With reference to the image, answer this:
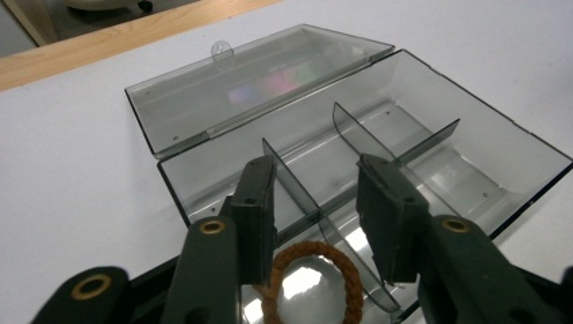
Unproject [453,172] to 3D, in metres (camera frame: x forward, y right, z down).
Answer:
(0.197, 0.114, 0.007)

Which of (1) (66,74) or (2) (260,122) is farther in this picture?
(1) (66,74)

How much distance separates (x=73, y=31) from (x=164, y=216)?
1683 millimetres

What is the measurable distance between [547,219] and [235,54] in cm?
26.6

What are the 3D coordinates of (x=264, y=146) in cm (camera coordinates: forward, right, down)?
(18.7, -1.3, -1.0)

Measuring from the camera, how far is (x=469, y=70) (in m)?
0.263

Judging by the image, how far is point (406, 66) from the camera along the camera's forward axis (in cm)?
20.9

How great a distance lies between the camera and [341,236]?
0.530 feet

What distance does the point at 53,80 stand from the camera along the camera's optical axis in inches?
10.07

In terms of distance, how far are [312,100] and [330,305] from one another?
12.1cm

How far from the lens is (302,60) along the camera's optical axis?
0.879 ft

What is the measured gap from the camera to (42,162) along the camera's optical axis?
8.05 inches

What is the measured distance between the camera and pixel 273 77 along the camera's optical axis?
253 millimetres

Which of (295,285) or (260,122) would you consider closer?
(295,285)

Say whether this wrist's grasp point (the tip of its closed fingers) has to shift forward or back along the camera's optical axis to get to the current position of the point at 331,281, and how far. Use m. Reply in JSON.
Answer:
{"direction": "forward", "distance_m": 0.043}

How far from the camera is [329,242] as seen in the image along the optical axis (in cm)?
16.5

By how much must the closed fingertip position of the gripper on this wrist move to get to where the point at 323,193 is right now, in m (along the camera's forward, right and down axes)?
(0.075, 0.014, 0.014)

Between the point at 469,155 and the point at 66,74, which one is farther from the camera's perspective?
the point at 66,74

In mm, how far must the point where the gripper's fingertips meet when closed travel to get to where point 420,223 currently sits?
47

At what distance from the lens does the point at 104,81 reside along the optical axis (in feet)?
0.835

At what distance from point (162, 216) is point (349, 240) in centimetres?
11.4

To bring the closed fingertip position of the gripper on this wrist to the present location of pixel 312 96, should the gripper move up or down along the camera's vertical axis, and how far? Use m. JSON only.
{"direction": "up", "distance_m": 0.049}

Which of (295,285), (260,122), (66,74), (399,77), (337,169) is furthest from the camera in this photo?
(66,74)

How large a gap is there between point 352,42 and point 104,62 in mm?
234

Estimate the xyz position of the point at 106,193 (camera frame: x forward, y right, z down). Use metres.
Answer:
(0.190, -0.117, 0.021)

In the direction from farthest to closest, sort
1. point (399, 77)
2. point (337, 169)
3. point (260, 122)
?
point (399, 77) → point (337, 169) → point (260, 122)

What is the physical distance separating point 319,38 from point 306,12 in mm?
57
